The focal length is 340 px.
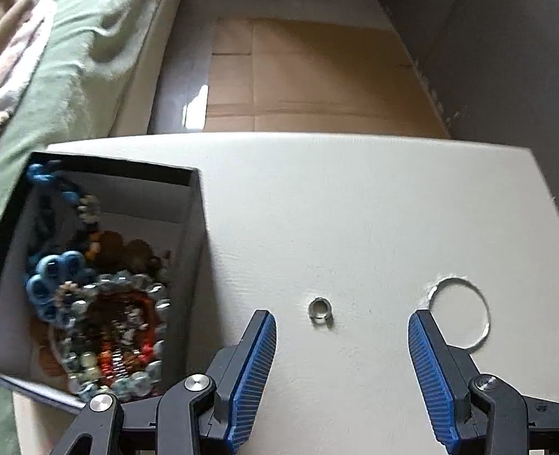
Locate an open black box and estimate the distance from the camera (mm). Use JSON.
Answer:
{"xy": [85, 277], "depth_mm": 146}

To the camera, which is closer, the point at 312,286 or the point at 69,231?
the point at 69,231

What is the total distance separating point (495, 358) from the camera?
0.178 m

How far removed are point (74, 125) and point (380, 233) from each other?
1.001ft

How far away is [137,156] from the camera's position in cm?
21.7

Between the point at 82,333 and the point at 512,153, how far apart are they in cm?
36.1

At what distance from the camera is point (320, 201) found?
8.53 inches

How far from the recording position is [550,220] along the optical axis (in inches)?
9.09

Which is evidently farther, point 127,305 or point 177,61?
point 177,61

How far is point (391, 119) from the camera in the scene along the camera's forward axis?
870mm

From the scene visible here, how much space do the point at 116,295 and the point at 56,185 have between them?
0.063 metres

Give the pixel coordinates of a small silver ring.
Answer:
(320, 311)

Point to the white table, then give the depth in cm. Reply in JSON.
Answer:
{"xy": [371, 222], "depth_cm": 21.4}

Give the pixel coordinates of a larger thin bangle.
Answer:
(459, 314)

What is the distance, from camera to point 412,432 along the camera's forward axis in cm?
15.7

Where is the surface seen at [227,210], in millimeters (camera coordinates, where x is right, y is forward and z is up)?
(-32, 207, 11)

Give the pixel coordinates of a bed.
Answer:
(80, 29)

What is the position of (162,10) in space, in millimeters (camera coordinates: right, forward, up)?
(-291, 627, 488)

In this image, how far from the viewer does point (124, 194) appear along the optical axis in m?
0.167

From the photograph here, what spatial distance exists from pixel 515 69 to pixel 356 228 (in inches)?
28.25

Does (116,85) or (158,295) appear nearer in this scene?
(158,295)

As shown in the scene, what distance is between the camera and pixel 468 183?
238 mm
